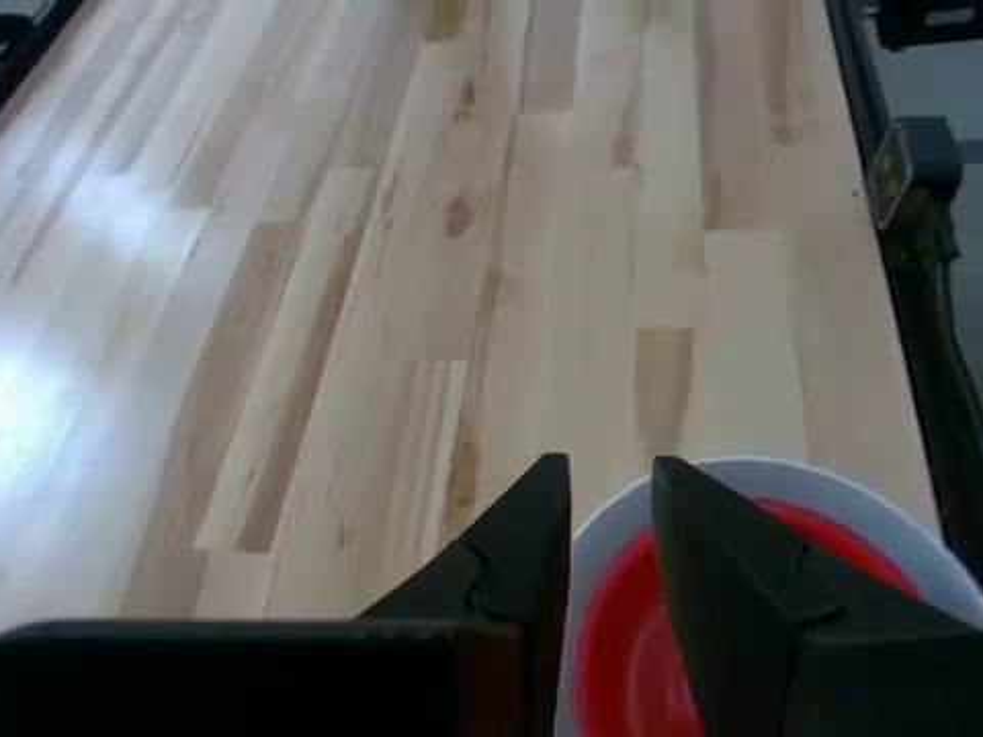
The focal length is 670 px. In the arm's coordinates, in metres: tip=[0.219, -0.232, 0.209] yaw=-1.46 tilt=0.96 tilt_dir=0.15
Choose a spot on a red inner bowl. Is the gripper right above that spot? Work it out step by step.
Red inner bowl: pixel (633, 699)
Going straight down, the gripper lands at: (598, 672)
Offset right in the image ≈ 0.012 m
Offset up in the image ≈ -0.008 m
Image right, in the arm's axes = (cos(yaw), sin(yaw)) = (cos(-1.46), sin(-1.46)) = (0.111, -0.994)
Image up, in the arm's axes = (-sin(yaw), cos(yaw)) = (0.994, 0.111)
Move = offset right * image right + offset up * image up = 0.012 * (0.111, -0.994) + (-0.008) * (0.994, 0.111) = (-0.007, -0.013) m
New position = tip + move = (0.219, -0.232) + (-0.007, -0.013) = (0.212, -0.245) m
Distance to move = sqrt((-0.007)^2 + (-0.013)^2) = 0.015 m
Lined up (within 0.02 m)? 0.015 < 0.02, so yes
